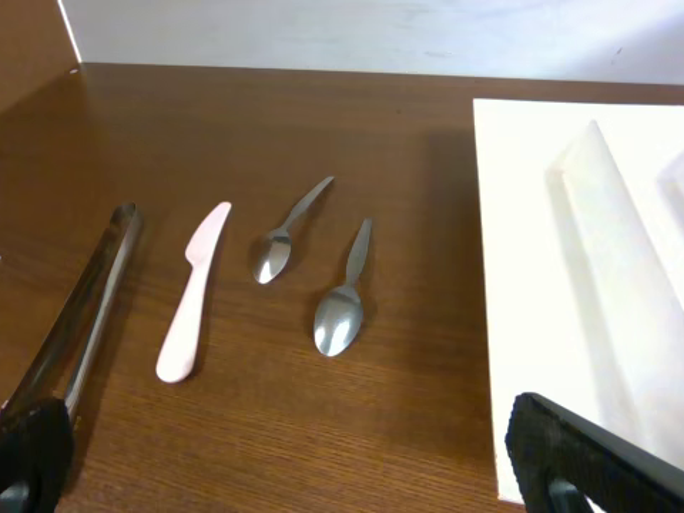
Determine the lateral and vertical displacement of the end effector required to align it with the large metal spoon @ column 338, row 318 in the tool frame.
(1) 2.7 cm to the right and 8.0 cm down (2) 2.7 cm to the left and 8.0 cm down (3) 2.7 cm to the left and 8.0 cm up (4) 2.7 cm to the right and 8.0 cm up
(1)
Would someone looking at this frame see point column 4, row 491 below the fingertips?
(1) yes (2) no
(1)
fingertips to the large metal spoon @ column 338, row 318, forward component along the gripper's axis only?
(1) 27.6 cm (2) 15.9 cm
(2)
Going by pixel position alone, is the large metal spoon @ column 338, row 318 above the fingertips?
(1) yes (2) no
(1)
